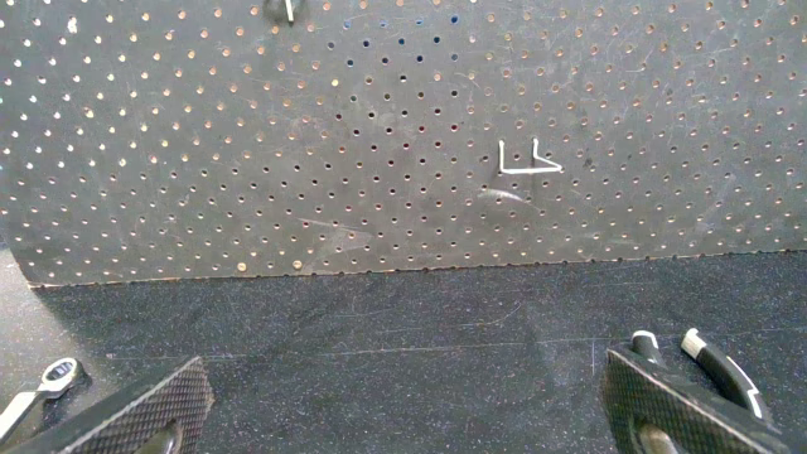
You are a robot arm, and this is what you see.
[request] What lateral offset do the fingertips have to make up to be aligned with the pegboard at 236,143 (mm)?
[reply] left 144 millimeters
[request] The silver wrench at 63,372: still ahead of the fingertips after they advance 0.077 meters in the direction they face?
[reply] yes
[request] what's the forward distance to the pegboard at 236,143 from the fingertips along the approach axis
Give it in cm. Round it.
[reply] 25 centimeters
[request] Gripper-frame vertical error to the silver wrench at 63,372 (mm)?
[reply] down 152 millimeters
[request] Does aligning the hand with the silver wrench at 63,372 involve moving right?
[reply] no
